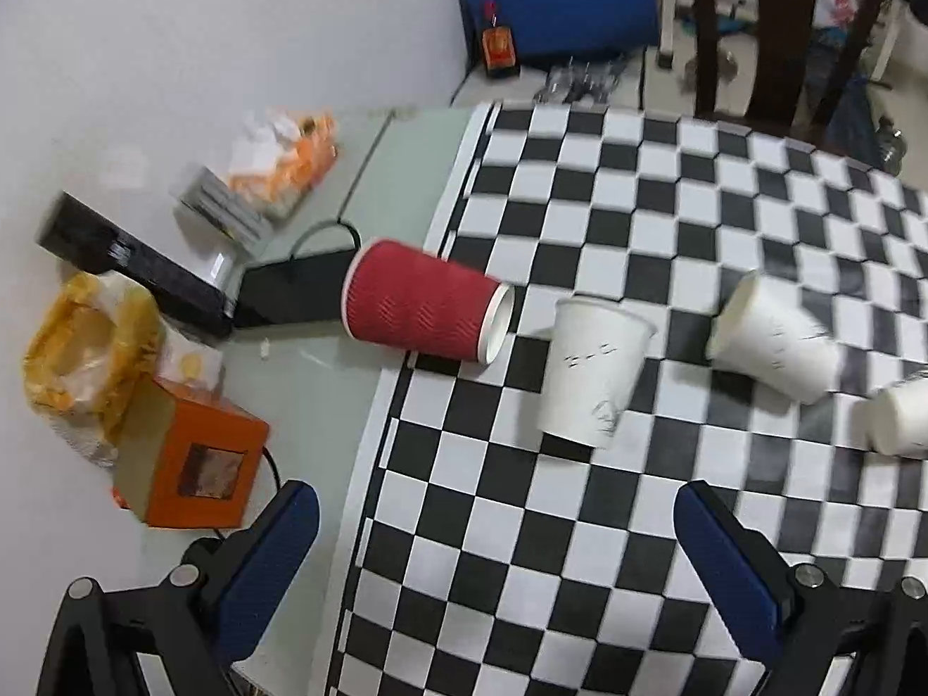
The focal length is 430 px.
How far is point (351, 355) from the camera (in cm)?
38.5
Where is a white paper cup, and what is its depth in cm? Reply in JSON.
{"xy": [589, 373], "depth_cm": 26.7}
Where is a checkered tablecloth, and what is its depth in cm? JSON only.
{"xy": [632, 584], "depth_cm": 27.4}
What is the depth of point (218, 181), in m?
0.367
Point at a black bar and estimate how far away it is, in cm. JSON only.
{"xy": [132, 264], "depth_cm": 28.1}
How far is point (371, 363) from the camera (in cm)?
37.7
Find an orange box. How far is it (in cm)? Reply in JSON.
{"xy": [192, 464], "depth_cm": 29.5}
